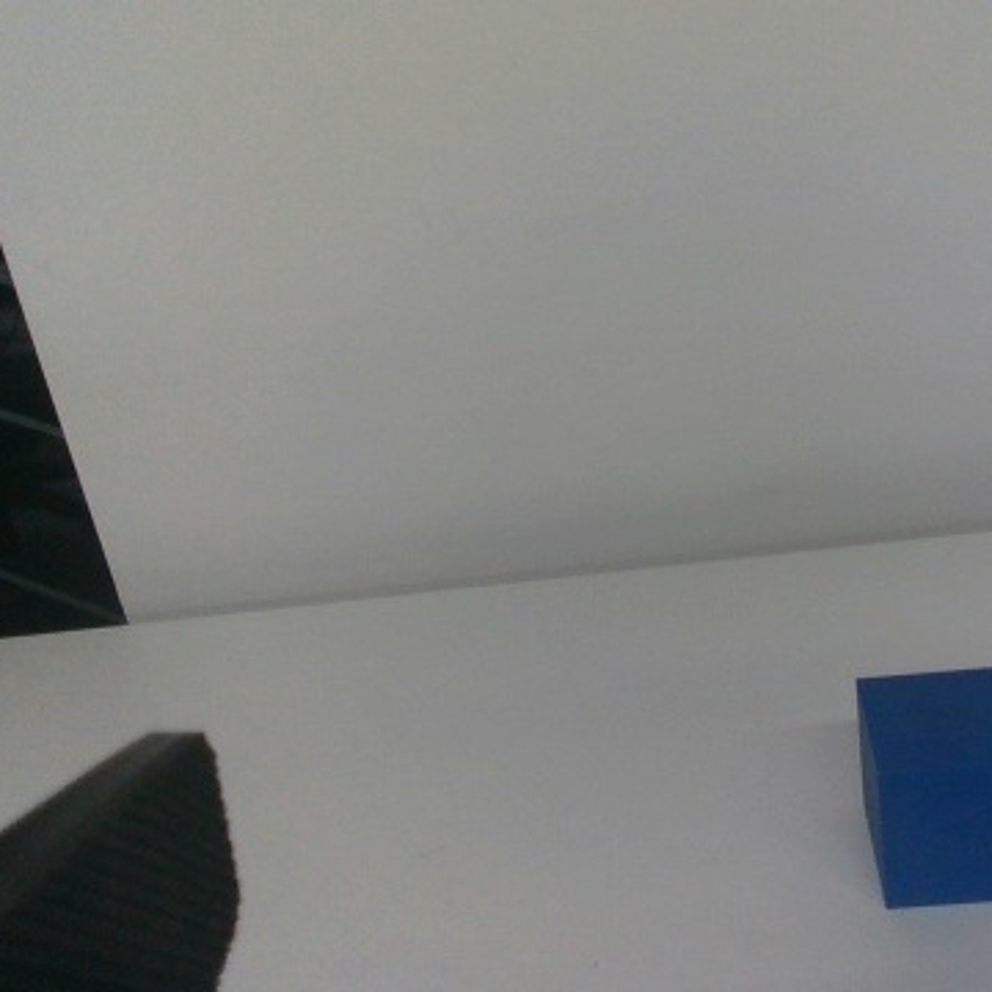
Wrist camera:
Which direction and how far sideways to align the fingertips with the blue cube?
A. right: 7.8 cm B. left: 7.8 cm
=> A
find the forward offset of the blue cube from the fingertips along the tool axis
A. 12.3 cm B. 31.3 cm C. 50.0 cm D. 19.6 cm
=> D
